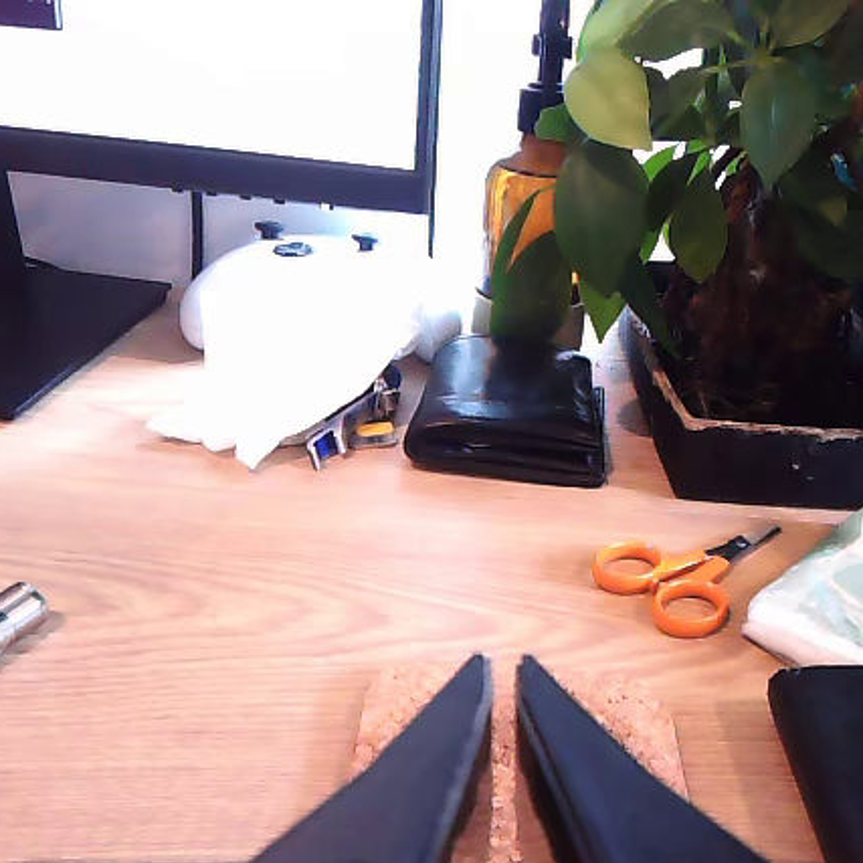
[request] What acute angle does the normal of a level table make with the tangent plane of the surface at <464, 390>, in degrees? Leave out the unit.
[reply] 90
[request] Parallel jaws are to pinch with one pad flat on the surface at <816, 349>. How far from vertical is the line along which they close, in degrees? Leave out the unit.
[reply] 87
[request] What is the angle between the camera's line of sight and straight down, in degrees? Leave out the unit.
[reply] 61
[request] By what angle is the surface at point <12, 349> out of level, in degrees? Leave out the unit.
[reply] 1
